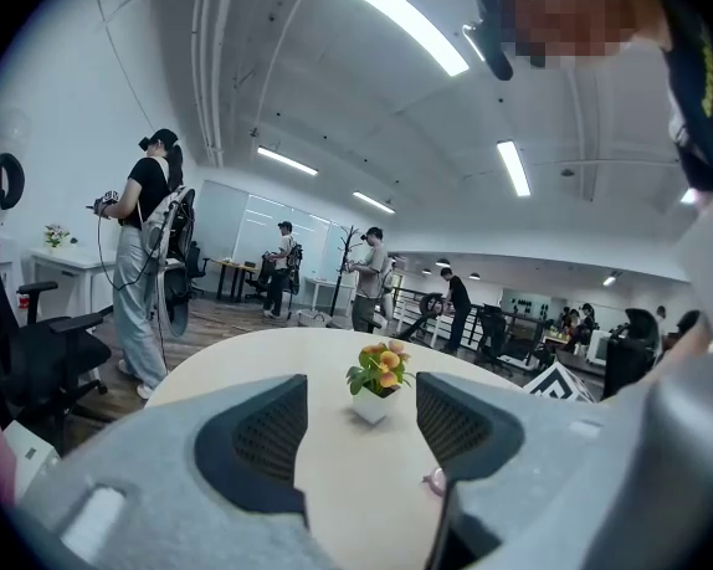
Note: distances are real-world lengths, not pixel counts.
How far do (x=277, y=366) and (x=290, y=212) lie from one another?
4446mm

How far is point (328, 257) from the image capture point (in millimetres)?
4847

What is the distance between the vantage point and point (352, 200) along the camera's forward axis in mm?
5048

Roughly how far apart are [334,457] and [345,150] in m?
4.688

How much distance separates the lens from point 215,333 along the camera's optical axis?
1.881 metres

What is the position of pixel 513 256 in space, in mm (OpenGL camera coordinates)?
(3233, 591, -3147)

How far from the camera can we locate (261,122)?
266.2 centimetres

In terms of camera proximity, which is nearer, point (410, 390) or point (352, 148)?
point (410, 390)

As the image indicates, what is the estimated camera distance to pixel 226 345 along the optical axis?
43.9 cm

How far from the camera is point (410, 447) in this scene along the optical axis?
0.245m

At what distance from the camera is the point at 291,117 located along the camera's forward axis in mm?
2744

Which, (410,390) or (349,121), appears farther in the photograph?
(349,121)

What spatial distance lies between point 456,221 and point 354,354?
187.26 inches

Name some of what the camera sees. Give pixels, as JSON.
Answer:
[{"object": "tape measure", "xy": [435, 478]}]

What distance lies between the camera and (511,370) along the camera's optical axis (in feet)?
7.995

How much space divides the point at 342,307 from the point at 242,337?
175.70 inches

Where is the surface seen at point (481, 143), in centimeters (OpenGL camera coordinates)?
(204.7, 236.4, -229.9)
